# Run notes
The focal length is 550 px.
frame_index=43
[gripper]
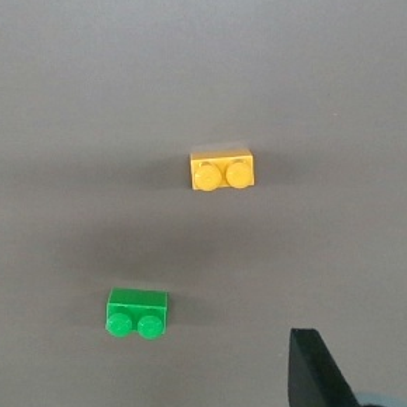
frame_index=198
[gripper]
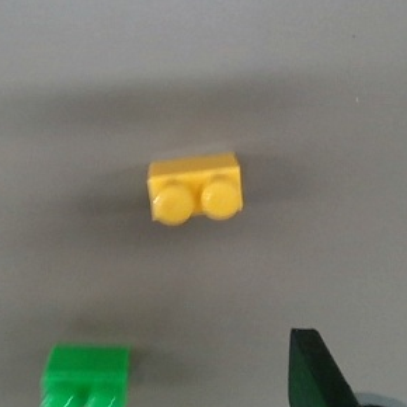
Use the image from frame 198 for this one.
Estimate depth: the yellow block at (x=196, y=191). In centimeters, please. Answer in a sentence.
The yellow block at (x=196, y=191) appears at a camera distance of 37.0 cm.
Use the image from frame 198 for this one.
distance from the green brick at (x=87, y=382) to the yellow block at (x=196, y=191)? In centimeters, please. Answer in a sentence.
Measured point to point, the green brick at (x=87, y=382) and the yellow block at (x=196, y=191) are 17.3 cm apart.
